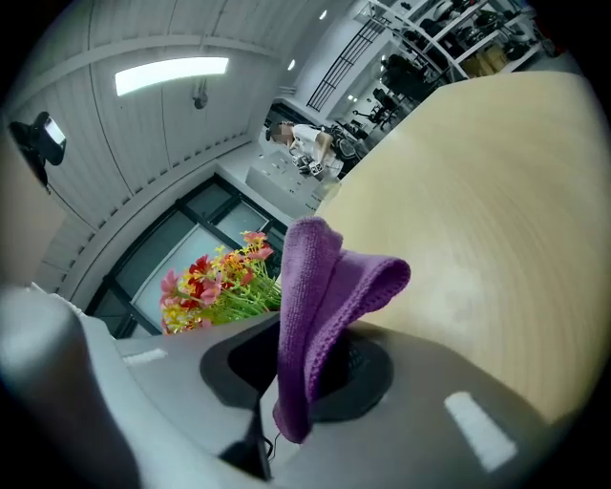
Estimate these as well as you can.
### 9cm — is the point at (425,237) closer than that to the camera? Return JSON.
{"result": false}

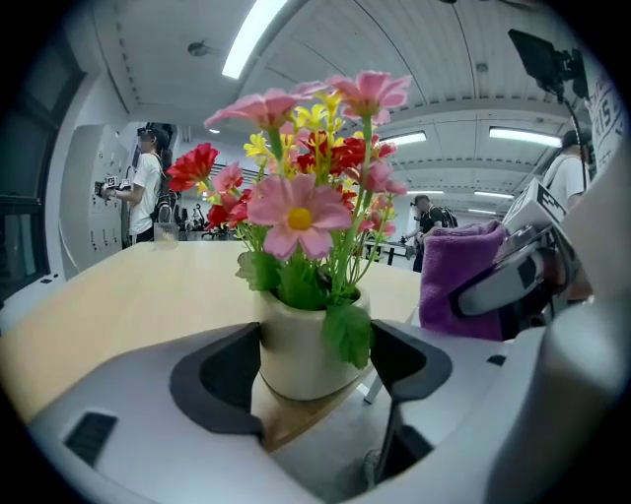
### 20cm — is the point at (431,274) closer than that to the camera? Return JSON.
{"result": true}

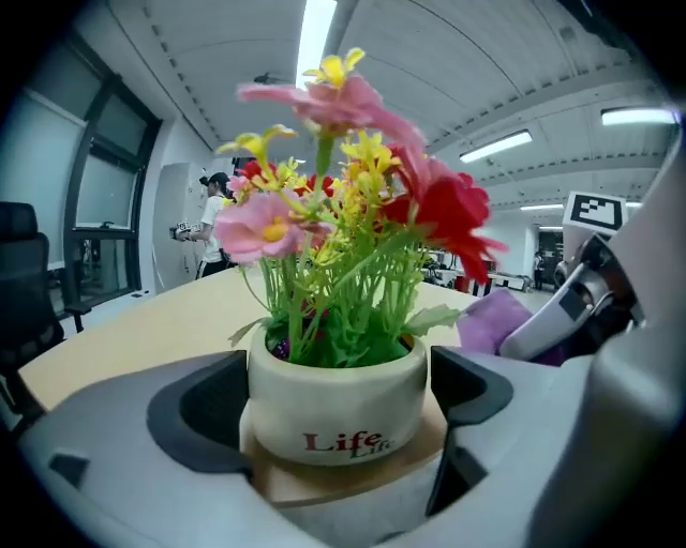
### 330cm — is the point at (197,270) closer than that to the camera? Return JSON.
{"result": true}

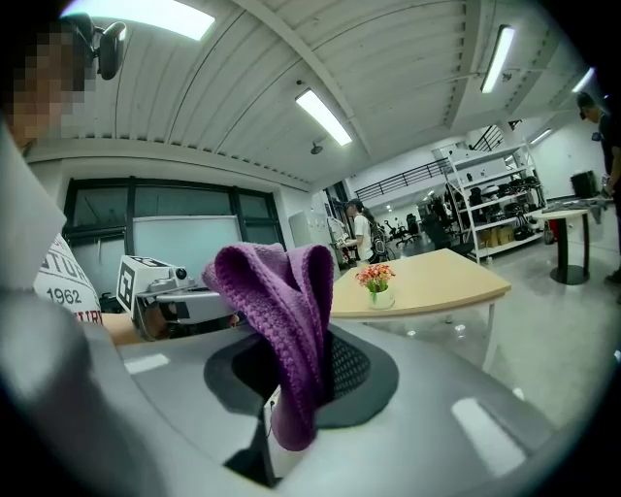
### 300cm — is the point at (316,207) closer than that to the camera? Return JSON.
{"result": false}

